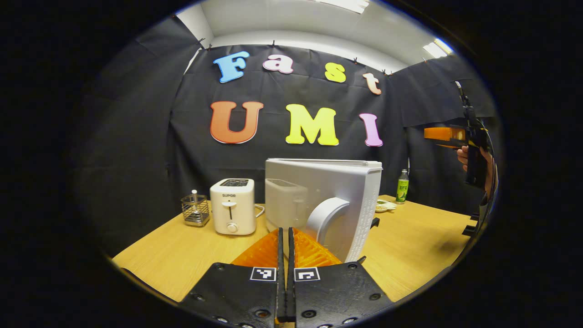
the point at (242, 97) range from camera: 75.8 cm.
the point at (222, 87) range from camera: 72.1 cm.
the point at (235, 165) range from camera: 74.2 cm.
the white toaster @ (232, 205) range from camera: 33.5 cm.
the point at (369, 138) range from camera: 90.3 cm.
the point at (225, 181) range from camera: 47.1 cm.
